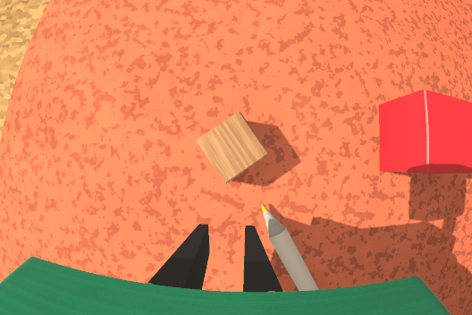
Wrist camera up/down from the gripper axis toward the block at (x=434, y=135)	Up
up/down move to align with the marker (tool frame)	3.4 centimeters down
fingertip approach offset of the block at (x=434, y=135)	2.0 centimeters
Vertical fingertip aim correction toward the block at (x=232, y=147) (wrist cam)	Up
